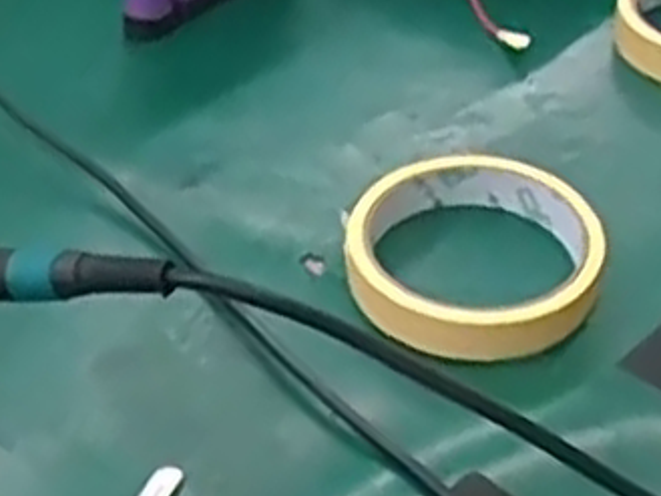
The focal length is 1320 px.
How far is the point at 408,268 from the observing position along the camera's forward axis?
48.9cm

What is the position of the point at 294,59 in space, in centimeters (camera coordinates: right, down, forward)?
(-1.7, -8.9, 61.7)

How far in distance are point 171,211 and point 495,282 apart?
0.420 ft

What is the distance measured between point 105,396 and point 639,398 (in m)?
0.18

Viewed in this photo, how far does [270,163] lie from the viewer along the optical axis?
534 mm

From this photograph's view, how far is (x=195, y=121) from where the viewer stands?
57.1cm

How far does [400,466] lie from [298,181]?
150mm

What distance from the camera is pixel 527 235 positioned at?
1.647 feet

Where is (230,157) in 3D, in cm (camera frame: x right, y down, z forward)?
(-4.1, -3.7, 53.9)

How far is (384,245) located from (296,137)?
0.08 meters

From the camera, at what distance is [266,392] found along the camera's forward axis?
450 millimetres

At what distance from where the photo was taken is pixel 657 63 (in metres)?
0.58

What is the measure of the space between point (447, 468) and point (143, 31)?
294mm

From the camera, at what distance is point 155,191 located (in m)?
0.53

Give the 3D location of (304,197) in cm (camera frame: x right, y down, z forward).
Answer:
(-1.0, -2.0, 51.9)

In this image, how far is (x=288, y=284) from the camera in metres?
0.48

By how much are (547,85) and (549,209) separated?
3.94 inches

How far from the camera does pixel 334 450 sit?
0.43 meters
